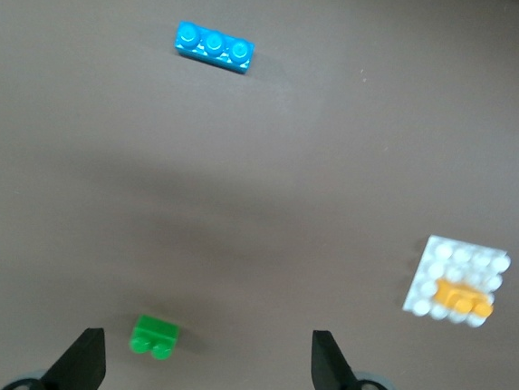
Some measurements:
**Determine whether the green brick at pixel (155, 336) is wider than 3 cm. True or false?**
True.

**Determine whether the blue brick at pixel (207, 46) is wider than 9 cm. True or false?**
False.

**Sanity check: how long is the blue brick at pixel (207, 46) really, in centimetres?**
9.2 cm.

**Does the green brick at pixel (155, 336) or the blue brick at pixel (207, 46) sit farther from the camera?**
The green brick.

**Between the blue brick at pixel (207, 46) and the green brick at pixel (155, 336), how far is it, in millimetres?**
404 mm.

